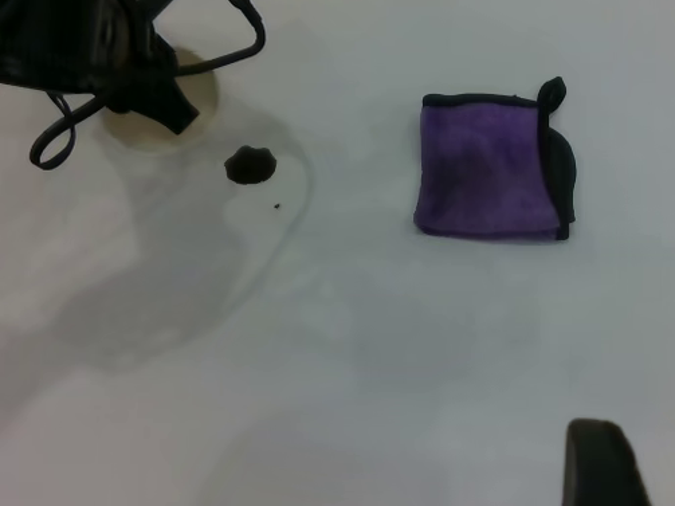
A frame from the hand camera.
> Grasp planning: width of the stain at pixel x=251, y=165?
Around 1.5 in across.
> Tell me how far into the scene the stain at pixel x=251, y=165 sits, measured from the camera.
24.0 in or so.
